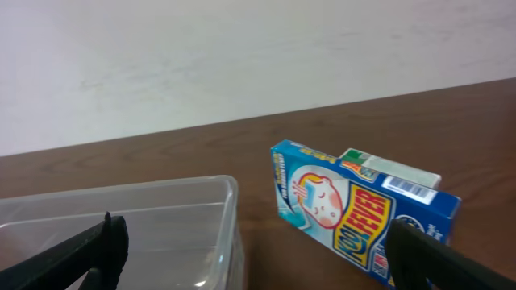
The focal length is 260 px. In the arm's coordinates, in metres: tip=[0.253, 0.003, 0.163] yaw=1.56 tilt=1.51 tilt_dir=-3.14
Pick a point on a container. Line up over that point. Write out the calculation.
Container: pixel (178, 212)
Going straight down, the gripper lands: below the image
Error right in the image: about -0.109 m
Error up in the image: about 0.146 m
Image right, in the arm's axes = (cos(yaw), sin(yaw)) = (cos(1.56), sin(1.56)) = (0.011, 1.000)
Image up, in the arm's axes = (-sin(yaw), cos(yaw)) = (-1.000, 0.011)
Move = error right * image right + error up * image up = -0.109 * (0.011, 1.000) + 0.146 * (-1.000, 0.011) = (-0.147, -0.107) m
Target = tip + move = (0.253, 0.003) + (-0.147, -0.107) = (0.106, -0.104) m
Length of the move = sqrt((-0.147)^2 + (-0.107)^2) = 0.182 m
Lined up before moving (within 0.02 m)? 0.182 >= 0.02, so no
